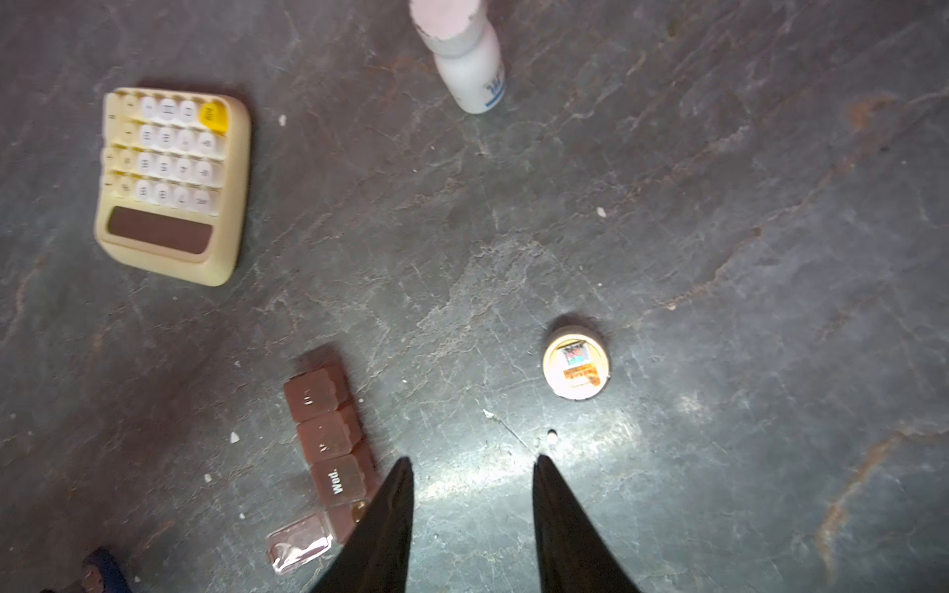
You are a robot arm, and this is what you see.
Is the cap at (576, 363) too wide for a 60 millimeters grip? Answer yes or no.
No
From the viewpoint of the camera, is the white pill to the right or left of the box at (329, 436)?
right
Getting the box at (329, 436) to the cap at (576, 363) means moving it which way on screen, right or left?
right
